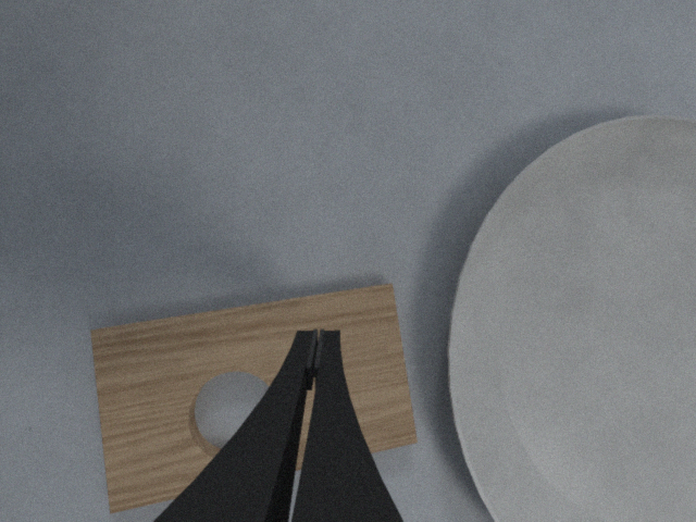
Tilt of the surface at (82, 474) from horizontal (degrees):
0
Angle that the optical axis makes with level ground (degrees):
81
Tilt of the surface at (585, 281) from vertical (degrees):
90
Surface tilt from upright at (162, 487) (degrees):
90
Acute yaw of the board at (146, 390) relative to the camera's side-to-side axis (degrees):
9
